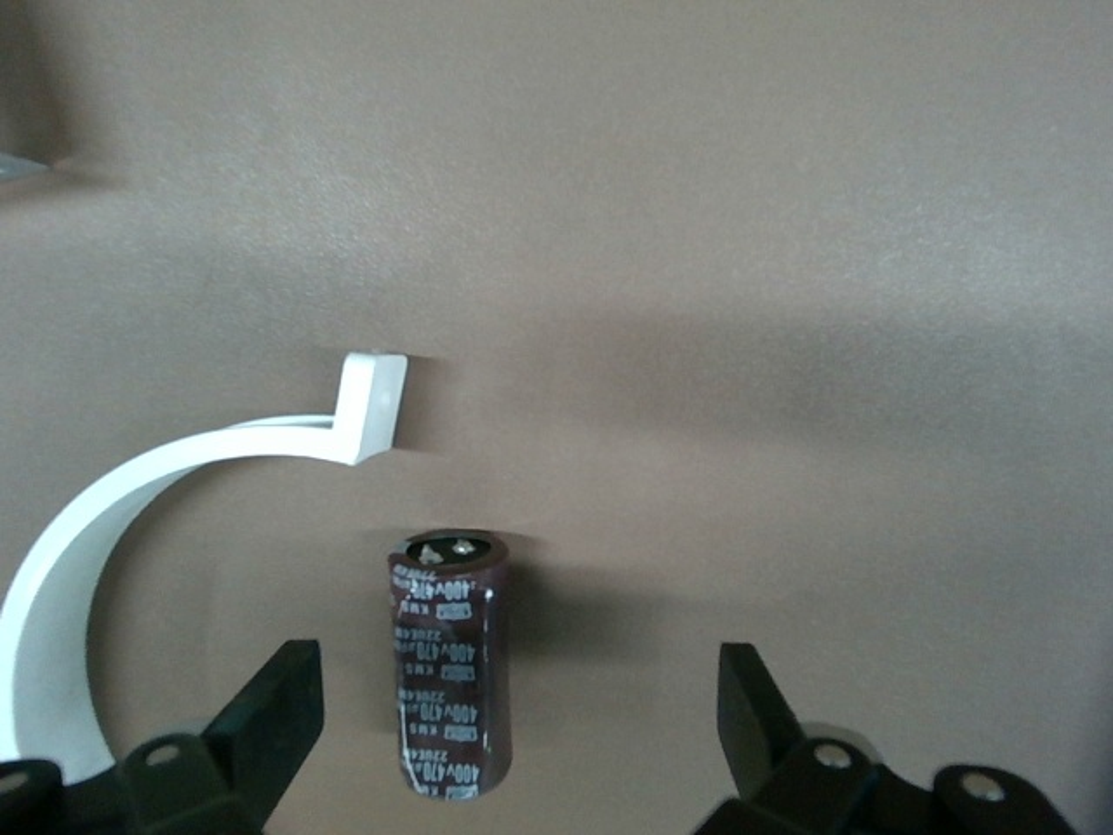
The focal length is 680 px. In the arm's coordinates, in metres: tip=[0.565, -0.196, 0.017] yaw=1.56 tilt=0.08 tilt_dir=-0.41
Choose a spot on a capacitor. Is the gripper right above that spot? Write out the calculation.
Capacitor: at (449, 665)
Going straight down, the gripper lands at: (527, 634)
Error right in the image ≈ -0.017 m
Error up in the image ≈ 0.006 m (measured parallel to the ground, though from here the point appears below the landing spot)
Image right, in the arm's axes = (cos(yaw), sin(yaw)) = (cos(1.56), sin(1.56)) = (0.011, 1.000)
Image up, in the arm's axes = (-sin(yaw), cos(yaw)) = (-1.000, 0.011)
Move = error right × image right + error up × image up = -0.017 × (0.011, 1.000) + 0.006 × (-1.000, 0.011) = (-0.006, -0.017) m
New position = tip + move = (0.565, -0.196) + (-0.006, -0.017) = (0.559, -0.213) m
Distance to move = √((-0.006)² + (-0.017)²) = 0.018 m
Lined up (within 0.02 m)? 0.018 < 0.02, so yes
